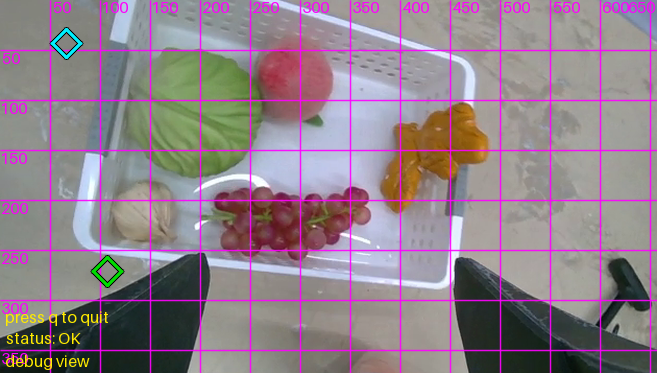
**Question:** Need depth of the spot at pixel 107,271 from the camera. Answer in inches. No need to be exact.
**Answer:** about 15 inches

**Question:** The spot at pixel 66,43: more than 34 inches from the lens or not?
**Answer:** no

